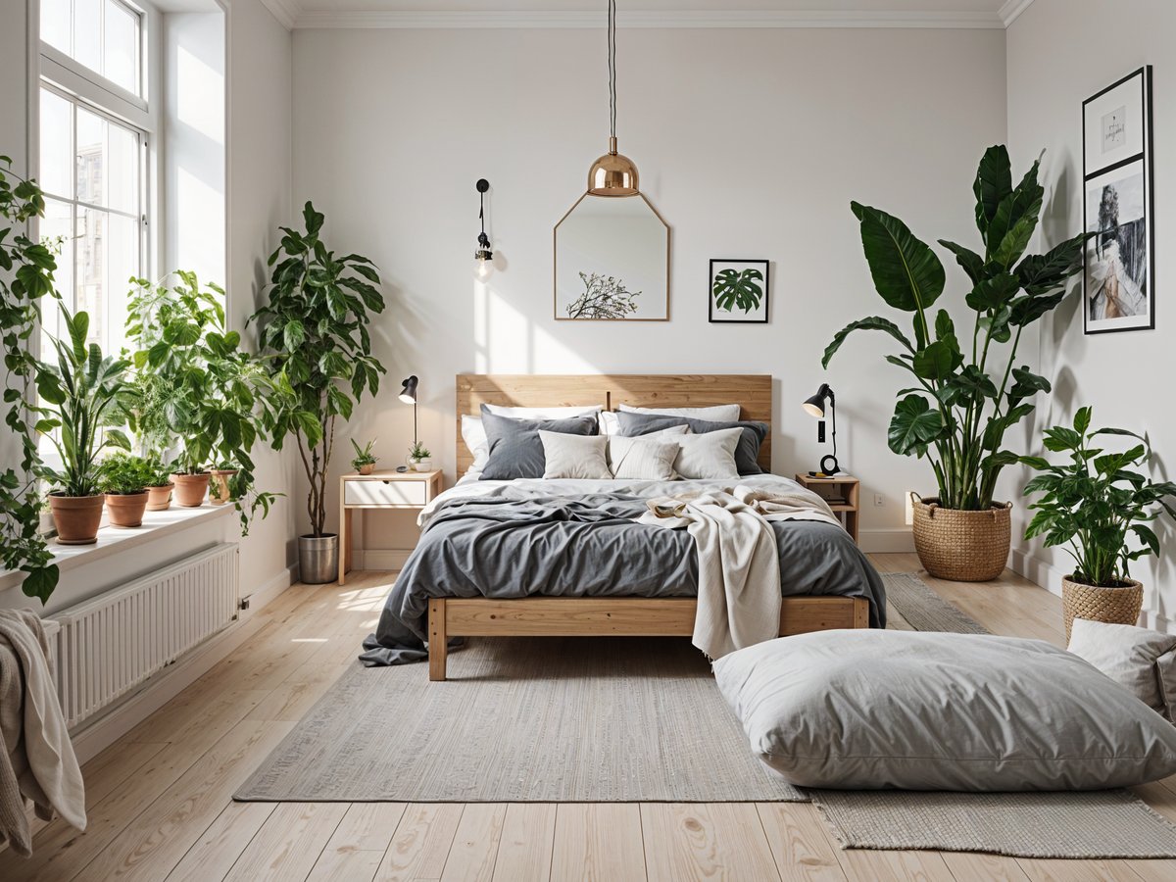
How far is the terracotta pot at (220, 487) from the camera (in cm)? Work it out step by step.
Edge pixels: (222, 469), (222, 504)
Real size ~ 14.6 cm
Size in the image = 504 - 469 = 35 px
Focal length ~ 940 px
Depth = focal length * real size / size in the image = 940 * 14.6 / 35 = 392.1 cm
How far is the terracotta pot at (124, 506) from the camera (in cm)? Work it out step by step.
Edge pixels: (104, 501), (148, 501)
Real size ~ 14.7 cm
Size in the image = 148 - 104 = 44 px
Depth = focal length * real size / size in the image = 940 * 14.7 / 44 = 314.0 cm
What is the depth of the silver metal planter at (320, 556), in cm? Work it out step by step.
Edge pixels: (322, 534), (321, 584)
Real size ~ 27.7 cm
Size in the image = sqrt((322 - 321)**2 + (584 - 534)**2) = 50 px
Depth = focal length * real size / size in the image = 940 * 27.7 / 50 = 520.8 cm
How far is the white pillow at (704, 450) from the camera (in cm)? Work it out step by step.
Edge pixels: (673, 466), (737, 466)
Real size ~ 33.0 cm
Size in the image = 737 - 673 = 64 px
Depth = focal length * real size / size in the image = 940 * 33.0 / 64 = 484.7 cm
